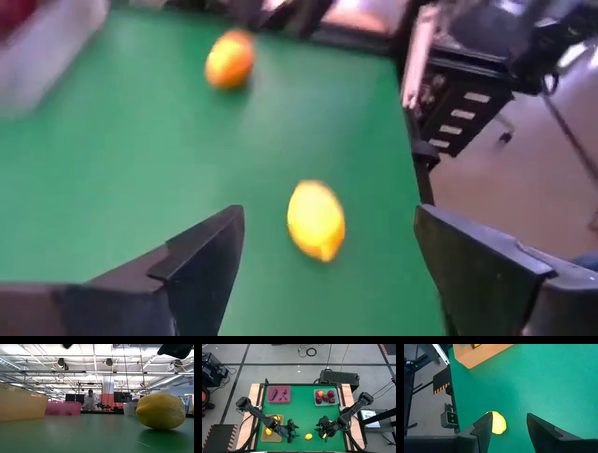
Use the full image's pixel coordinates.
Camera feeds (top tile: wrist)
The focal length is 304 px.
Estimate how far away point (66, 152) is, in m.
0.293
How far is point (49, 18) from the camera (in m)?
0.339
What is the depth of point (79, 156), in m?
0.293
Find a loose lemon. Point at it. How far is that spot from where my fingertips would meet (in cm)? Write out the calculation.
Where the fingertips would meet: pixel (330, 224), depth ≈ 11.0 cm
Loose lemon: pixel (315, 222), depth ≈ 26.5 cm
Ahead = object depth - fingertip depth = 26.5 - 11.0 = 15.5 cm
Right of the fingertips ≈ 0.2 cm
Down from the fingertips ≈ 2.5 cm
Distance = sqrt(ahead^2 + right^2 + down^2) = sqrt(15.5^2 + 0.2^2 + 2.5^2) = 15.7 cm
